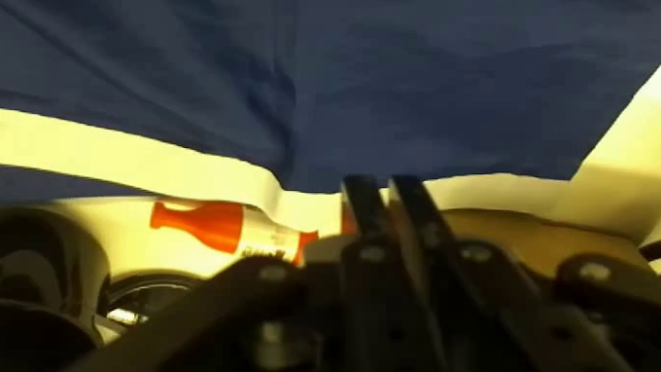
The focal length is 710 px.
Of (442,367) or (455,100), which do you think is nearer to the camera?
(442,367)

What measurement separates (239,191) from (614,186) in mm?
265

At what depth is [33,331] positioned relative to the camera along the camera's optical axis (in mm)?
441

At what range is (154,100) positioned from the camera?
1.230ft

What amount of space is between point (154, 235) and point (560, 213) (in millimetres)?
288

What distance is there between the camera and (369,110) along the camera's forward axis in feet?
1.258

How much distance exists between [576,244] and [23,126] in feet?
1.244

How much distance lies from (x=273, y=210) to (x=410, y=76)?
0.404 ft

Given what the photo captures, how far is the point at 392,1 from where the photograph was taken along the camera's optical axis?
339mm

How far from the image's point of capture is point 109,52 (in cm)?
34.8

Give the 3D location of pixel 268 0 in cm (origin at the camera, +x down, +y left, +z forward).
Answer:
(-8.9, 3.0, 33.7)

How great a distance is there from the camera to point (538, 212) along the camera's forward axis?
52.8 cm

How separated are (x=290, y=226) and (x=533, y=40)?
0.176 meters

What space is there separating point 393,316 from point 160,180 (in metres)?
0.361

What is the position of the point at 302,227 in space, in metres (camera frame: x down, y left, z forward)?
(0.025, 0.018, 0.442)

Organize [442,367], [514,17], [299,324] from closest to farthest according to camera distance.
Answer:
[442,367], [299,324], [514,17]

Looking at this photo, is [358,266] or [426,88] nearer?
[358,266]

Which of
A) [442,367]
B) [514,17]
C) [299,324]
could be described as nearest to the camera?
[442,367]

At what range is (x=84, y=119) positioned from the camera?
1.326 ft

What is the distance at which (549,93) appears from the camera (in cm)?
38.7

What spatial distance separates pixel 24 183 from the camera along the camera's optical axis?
42.1cm

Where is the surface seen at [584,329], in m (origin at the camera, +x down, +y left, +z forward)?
(0.019, -0.035, 0.104)
